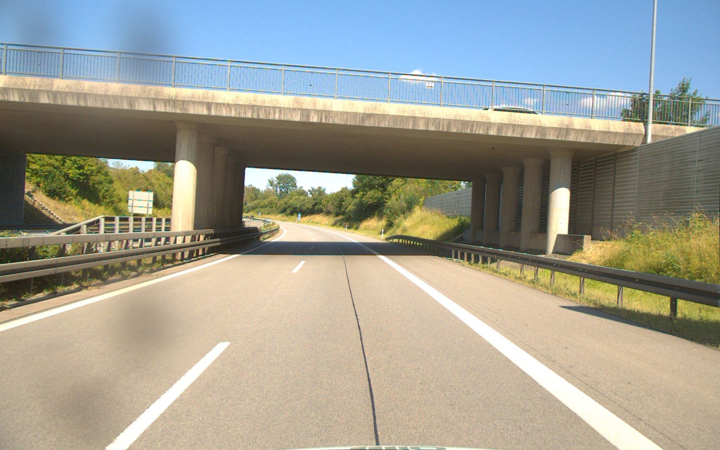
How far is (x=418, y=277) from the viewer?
1779 cm

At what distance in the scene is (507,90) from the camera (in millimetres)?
24614

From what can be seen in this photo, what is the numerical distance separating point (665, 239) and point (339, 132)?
13.3 meters

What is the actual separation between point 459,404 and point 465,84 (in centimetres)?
2063

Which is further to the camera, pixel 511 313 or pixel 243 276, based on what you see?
pixel 243 276

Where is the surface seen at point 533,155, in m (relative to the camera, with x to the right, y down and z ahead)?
(8.11, -3.06, 29.38)

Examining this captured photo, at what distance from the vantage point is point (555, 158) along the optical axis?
1066 inches

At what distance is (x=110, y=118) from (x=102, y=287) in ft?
43.0

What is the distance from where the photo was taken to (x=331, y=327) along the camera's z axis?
907 centimetres

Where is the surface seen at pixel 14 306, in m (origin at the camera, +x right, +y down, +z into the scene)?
(-6.44, 1.49, 11.10)

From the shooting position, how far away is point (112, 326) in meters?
9.24

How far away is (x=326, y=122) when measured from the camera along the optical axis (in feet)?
78.4

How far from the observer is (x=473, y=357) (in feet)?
23.8

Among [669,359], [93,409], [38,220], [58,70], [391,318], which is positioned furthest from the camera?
[38,220]

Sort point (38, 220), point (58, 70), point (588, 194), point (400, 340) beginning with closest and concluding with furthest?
point (400, 340) < point (58, 70) < point (588, 194) < point (38, 220)

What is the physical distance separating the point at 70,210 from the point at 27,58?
35.9 m

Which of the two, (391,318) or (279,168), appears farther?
(279,168)

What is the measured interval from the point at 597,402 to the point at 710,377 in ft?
5.73

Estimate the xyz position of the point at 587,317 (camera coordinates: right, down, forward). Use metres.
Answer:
(3.75, 1.55, 10.27)

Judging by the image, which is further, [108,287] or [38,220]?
[38,220]

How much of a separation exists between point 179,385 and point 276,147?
2632 cm

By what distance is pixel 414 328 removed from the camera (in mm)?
9110

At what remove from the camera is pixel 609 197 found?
2719cm
